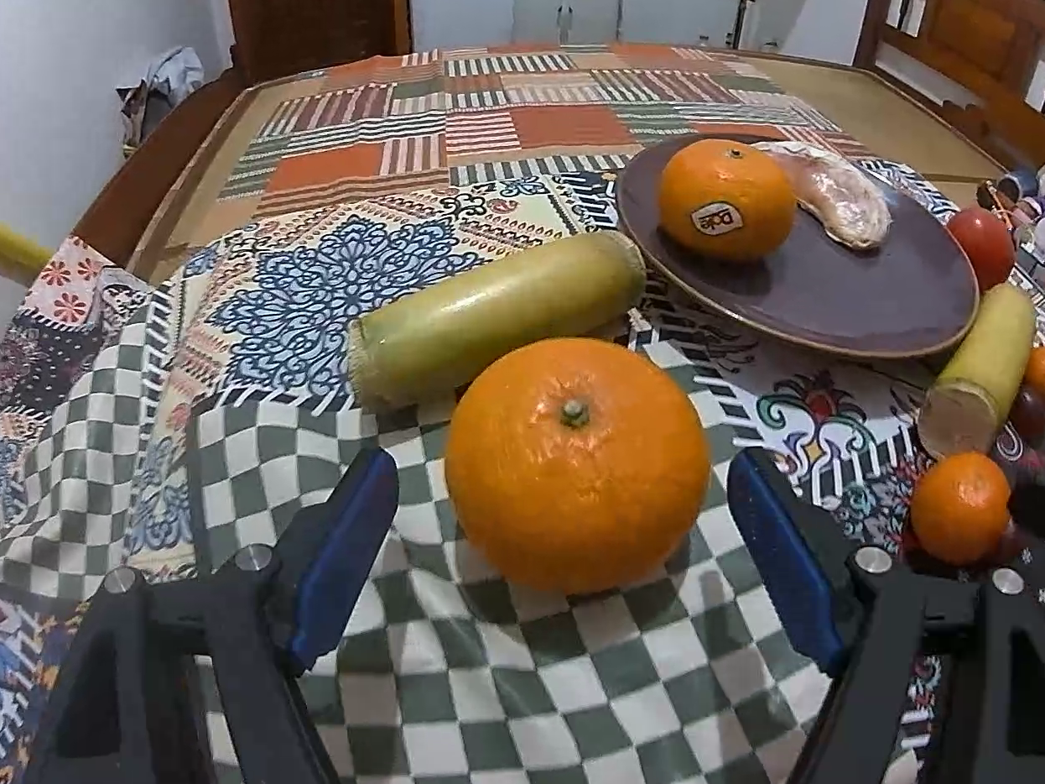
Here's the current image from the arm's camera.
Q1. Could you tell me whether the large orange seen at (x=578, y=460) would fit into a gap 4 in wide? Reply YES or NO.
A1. YES

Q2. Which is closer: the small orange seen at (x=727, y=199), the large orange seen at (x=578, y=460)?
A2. large orange

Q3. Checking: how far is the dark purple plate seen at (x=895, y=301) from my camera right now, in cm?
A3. 21

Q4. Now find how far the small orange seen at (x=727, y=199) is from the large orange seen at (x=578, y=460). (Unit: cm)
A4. 13

